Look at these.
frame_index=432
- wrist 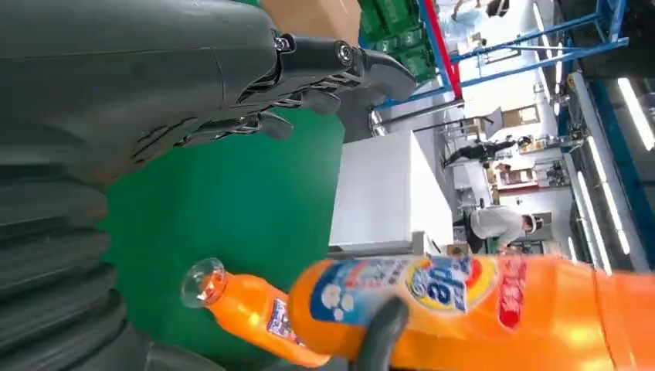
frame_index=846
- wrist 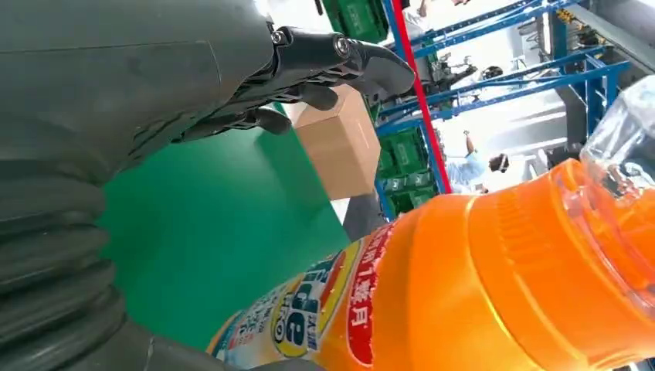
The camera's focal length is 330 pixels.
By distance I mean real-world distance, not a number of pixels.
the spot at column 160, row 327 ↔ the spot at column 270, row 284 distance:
8.1 inches.
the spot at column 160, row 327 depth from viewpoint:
14.4 inches.
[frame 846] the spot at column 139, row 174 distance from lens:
14.7 inches.
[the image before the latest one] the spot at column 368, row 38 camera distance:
90.9 inches.
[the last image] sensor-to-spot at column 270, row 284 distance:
21.7 inches.
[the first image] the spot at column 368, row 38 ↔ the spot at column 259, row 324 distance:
89.5 inches.
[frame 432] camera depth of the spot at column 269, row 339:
16.6 inches.
